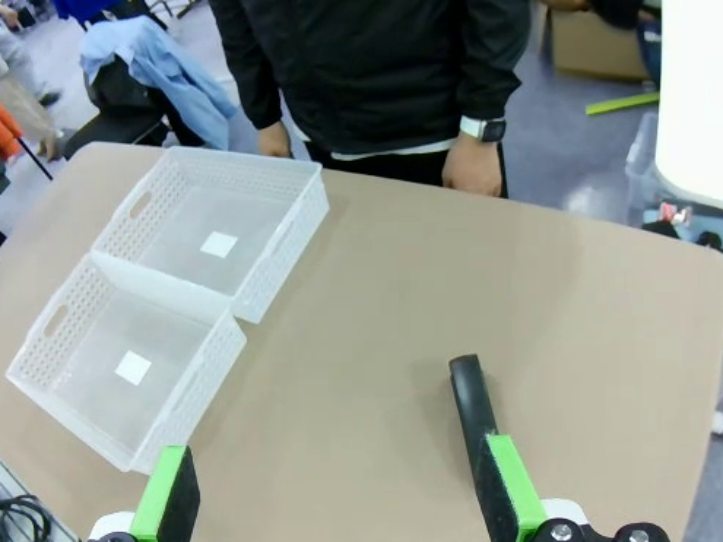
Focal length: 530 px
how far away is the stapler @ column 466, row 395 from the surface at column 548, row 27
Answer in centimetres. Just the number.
221.8
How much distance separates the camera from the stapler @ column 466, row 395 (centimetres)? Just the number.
45.1
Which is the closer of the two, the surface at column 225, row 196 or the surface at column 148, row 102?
surface at column 225, row 196
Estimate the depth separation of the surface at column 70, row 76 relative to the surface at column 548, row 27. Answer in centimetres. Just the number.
137.5
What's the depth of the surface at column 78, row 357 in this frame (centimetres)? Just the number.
67.3
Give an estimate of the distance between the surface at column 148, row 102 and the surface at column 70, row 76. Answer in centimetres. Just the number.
203.6
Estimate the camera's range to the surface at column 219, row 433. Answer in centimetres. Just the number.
55.3
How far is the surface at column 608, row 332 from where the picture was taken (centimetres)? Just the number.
50.3
